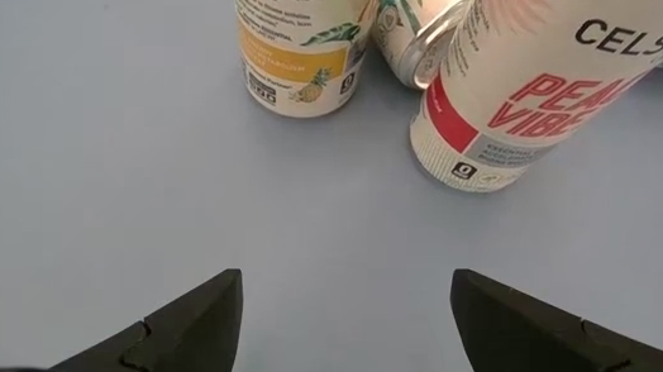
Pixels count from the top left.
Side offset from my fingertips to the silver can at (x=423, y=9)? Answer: For the silver can at (x=423, y=9): 3.6 centimetres to the right.
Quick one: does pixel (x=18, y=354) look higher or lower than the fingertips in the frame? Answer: In the frame, pixel (x=18, y=354) appears lower than the fingertips.
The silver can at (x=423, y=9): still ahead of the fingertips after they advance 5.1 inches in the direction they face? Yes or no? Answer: No
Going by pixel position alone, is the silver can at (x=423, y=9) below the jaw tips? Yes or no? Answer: No.
